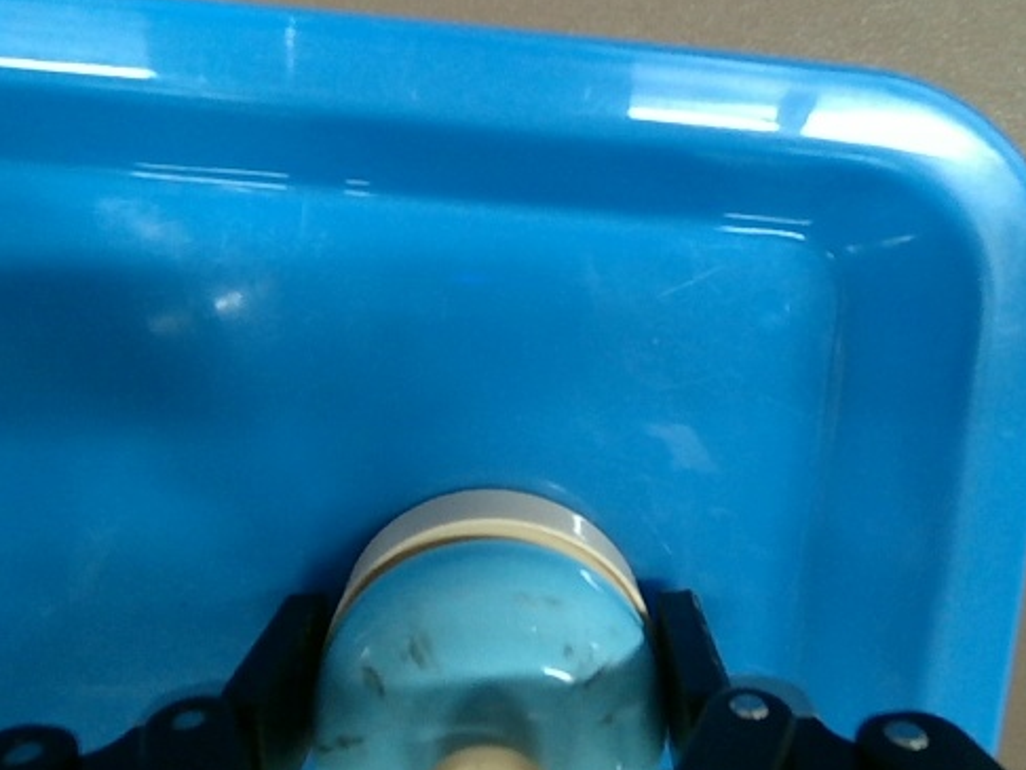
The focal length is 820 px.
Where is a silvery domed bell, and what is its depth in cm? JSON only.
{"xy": [490, 661], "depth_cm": 12.0}
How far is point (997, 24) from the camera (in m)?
0.150
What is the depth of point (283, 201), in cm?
14.5
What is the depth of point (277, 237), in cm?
14.6
